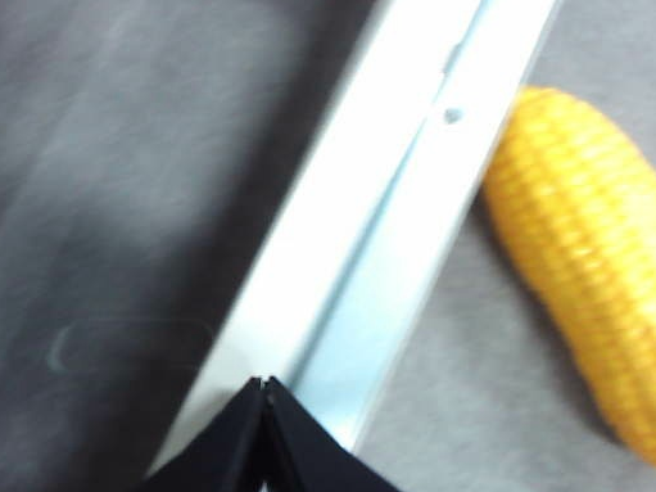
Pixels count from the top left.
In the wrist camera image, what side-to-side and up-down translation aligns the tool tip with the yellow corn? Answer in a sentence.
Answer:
8.6 cm to the right and 3.6 cm up should do it.
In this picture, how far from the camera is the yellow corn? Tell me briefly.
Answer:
Roughly 16.4 cm from the viewpoint.
